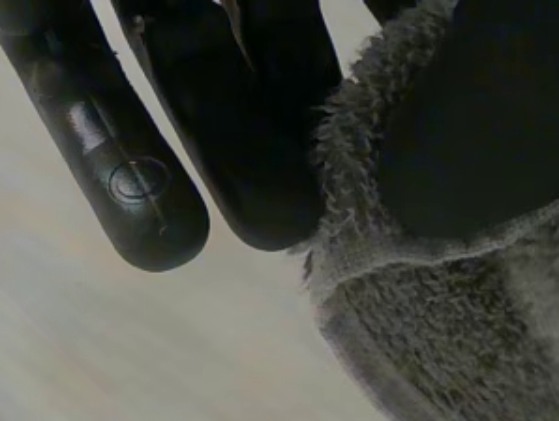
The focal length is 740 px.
1. How far away does the point at [177, 275] sit from the point where this was shot? In centimeters, please. No need to be exact. Answer in JSON.
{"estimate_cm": 55}
2. Let me know the depth of the point at [316, 380]. In centimeters, please. No need to be exact. Answer in JSON.
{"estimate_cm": 55}
3. At what distance from the camera does the point at [124, 335] appear? In centimeters, please. No need to be exact. Answer in JSON.
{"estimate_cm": 55}
4. What's the spatial distance between the point at [177, 275] and the point at [316, 380]? In centimeters, please. No need to be exact. Answer in JSON.
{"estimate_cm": 13}
5. Check whether the distance from the camera to the point at [25, 188] is below 30 cm. Answer in JSON.
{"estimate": false}
6. Give me the depth of the point at [12, 136]. In centimeters, please. No need to be exact. Answer in JSON.
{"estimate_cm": 55}
